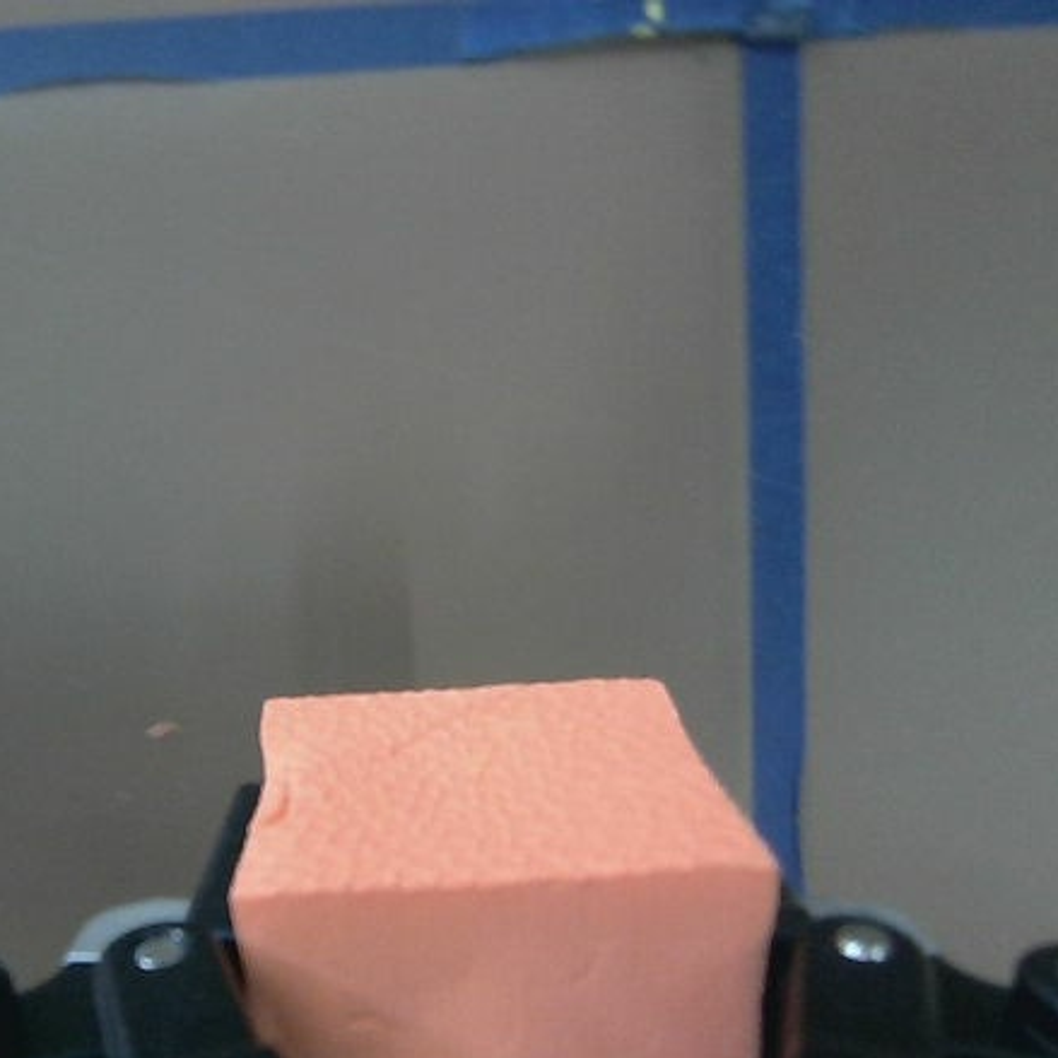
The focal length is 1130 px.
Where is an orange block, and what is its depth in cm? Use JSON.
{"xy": [507, 897], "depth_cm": 11.0}
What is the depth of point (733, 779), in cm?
19.3
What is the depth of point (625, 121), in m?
0.17
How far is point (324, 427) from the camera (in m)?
0.18
